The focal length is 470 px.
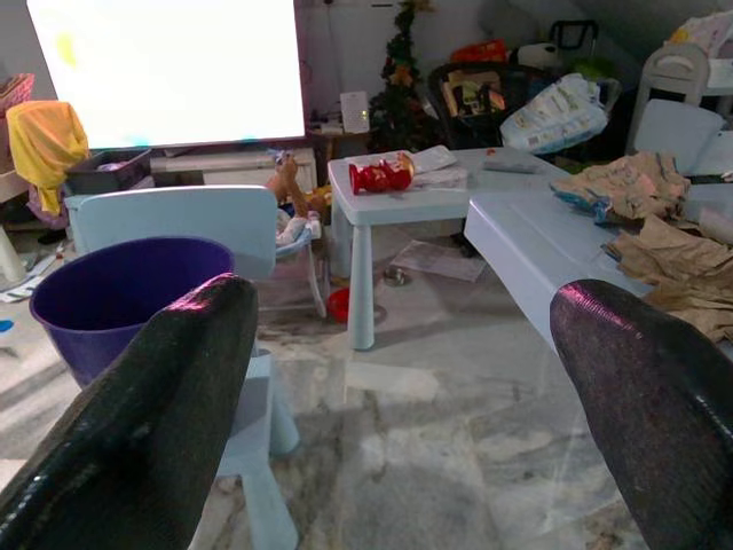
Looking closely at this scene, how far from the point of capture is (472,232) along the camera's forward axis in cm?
49.2

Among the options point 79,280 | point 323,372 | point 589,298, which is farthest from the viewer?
point 323,372

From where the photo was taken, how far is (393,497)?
0.976m

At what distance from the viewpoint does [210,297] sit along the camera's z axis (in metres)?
0.083

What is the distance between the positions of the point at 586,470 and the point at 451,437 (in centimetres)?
29.7

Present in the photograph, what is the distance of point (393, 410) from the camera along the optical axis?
3.888 feet

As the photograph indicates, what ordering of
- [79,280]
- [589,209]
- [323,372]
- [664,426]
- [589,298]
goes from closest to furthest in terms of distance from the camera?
[664,426]
[589,298]
[589,209]
[79,280]
[323,372]

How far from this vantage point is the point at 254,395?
856 millimetres

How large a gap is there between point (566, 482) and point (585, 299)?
1077mm

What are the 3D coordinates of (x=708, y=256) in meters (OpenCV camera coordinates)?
(0.234, -0.008, 0.317)

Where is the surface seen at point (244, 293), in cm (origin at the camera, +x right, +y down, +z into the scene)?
(-2.4, 0.5, 9.4)

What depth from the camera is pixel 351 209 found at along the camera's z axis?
1.219m

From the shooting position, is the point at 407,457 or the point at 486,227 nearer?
the point at 486,227

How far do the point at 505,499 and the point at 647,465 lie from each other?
1030mm

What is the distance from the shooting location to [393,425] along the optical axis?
1.141 meters

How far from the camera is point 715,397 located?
6.2 cm

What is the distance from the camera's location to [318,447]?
1.095 m

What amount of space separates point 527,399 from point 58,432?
1.269 meters

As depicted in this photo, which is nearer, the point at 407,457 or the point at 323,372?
the point at 407,457

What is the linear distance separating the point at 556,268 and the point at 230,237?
67.9cm

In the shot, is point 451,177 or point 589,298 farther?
point 451,177

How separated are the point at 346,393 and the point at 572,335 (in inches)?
47.08

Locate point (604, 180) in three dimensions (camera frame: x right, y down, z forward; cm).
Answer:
(23.5, -8.7, 45.8)
